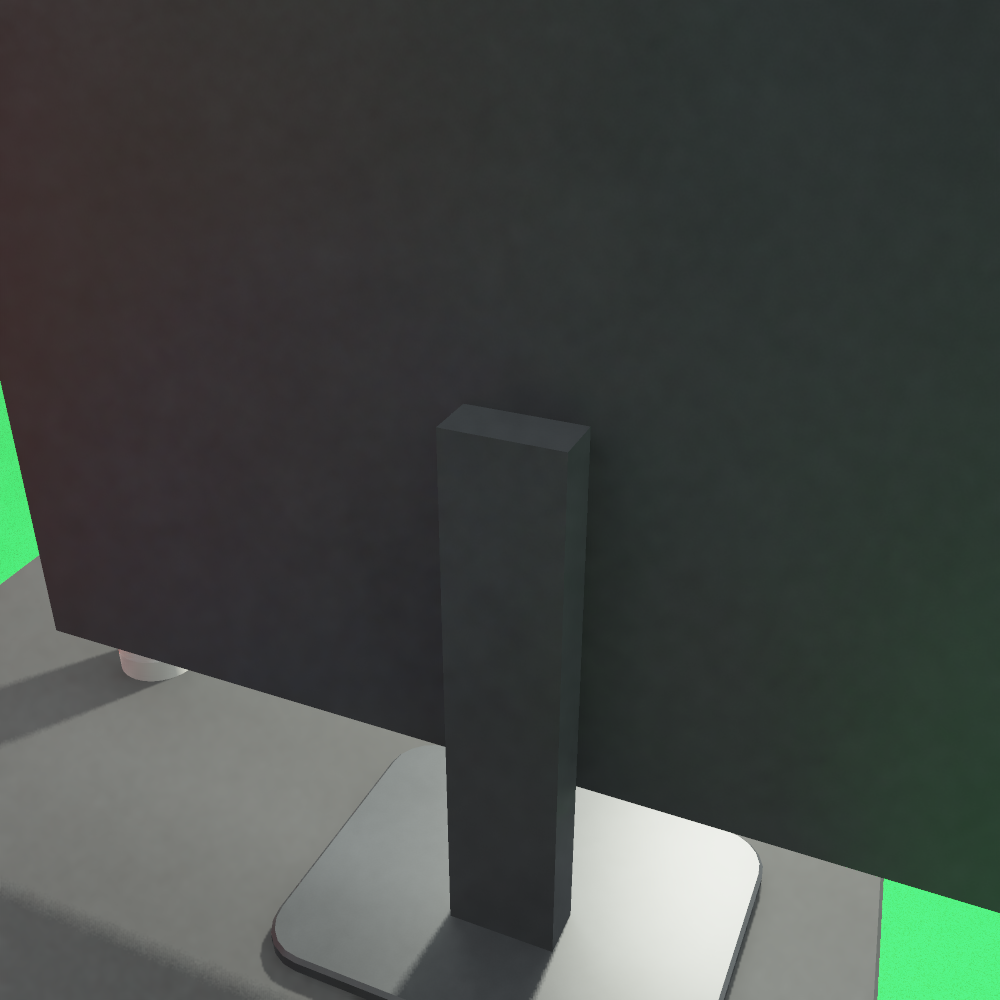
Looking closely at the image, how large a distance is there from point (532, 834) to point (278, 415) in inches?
8.78

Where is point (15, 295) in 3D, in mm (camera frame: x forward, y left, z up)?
(545, 231, 97)

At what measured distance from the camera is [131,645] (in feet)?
2.058

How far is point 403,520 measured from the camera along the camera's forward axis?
1.670ft

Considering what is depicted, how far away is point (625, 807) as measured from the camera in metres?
0.643

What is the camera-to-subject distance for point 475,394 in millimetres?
464

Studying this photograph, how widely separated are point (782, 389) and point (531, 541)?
0.371ft

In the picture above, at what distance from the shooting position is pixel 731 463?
1.415ft

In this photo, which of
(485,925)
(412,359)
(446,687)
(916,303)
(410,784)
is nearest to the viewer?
(916,303)

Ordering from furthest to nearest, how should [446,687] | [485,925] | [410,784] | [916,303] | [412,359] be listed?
[410,784], [485,925], [446,687], [412,359], [916,303]

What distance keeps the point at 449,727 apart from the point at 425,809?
0.144 metres

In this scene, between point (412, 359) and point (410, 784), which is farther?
point (410, 784)

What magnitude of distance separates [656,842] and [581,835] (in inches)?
1.60

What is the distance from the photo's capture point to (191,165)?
471 millimetres

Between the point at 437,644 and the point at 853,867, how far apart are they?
207 mm

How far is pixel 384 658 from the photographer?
0.552 meters

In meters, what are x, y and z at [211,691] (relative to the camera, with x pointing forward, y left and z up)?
(0.750, 0.189, -0.125)

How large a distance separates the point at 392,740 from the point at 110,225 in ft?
1.161

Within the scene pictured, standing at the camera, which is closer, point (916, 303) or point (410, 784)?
point (916, 303)

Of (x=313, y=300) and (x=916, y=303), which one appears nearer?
(x=916, y=303)

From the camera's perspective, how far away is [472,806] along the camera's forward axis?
534 millimetres

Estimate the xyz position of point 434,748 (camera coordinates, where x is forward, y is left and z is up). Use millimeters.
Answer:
(686, 39, -149)

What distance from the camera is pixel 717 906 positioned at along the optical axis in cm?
58.1
